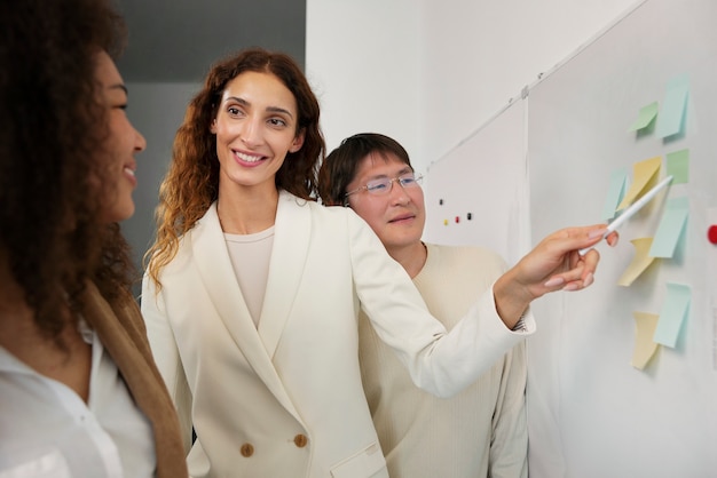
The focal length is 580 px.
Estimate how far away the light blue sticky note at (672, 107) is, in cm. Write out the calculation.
Opposite edges: (677, 76), (668, 137)
Real size ≈ 9.4 cm
Apparent size = sqrt((677 - 668)^2 + (137 - 76)^2) = 62 px
Distance = focal length * real size / apparent size = 580 * 9.4 / 62 = 87.9 cm
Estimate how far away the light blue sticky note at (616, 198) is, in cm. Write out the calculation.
Opposite edges: (621, 169), (608, 220)
Real size ≈ 9.8 cm
Apparent size = sqrt((621 - 608)^2 + (220 - 169)^2) = 53 px
Distance = focal length * real size / apparent size = 580 * 9.8 / 53 = 107.2 cm
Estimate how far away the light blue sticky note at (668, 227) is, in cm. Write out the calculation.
Opposite edges: (682, 197), (659, 257)
Real size ≈ 9.9 cm
Apparent size = sqrt((682 - 659)^2 + (257 - 197)^2) = 64 px
Distance = focal length * real size / apparent size = 580 * 9.9 / 64 = 89.7 cm
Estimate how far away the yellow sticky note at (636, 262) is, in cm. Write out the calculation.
Opposite edges: (643, 237), (628, 286)
Real size ≈ 8.5 cm
Apparent size = sqrt((643 - 628)^2 + (286 - 237)^2) = 51 px
Distance = focal length * real size / apparent size = 580 * 8.5 / 51 = 96.7 cm
